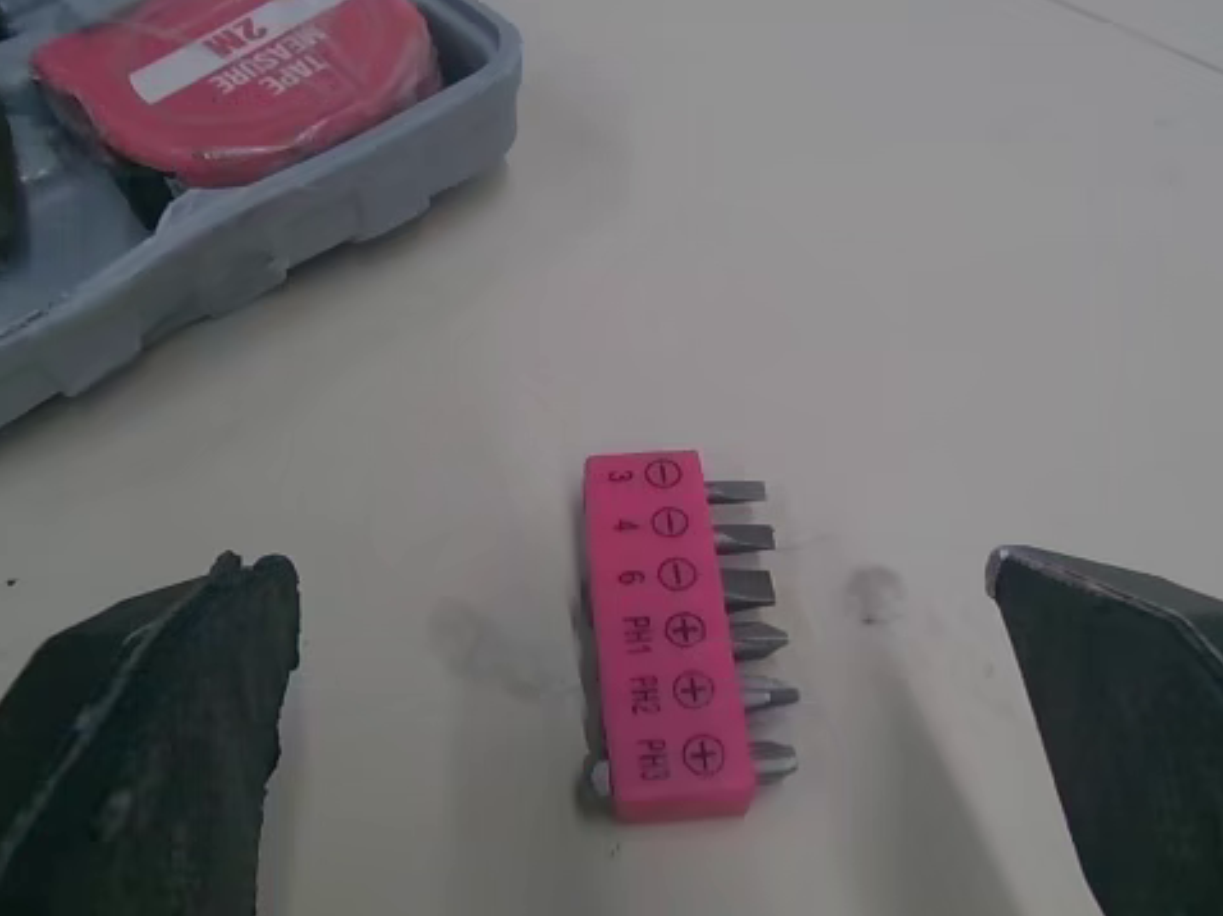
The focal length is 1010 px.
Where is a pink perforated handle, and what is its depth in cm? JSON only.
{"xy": [669, 684], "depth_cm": 11.6}
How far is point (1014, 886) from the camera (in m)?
0.108
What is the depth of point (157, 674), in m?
0.069
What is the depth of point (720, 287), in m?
0.162
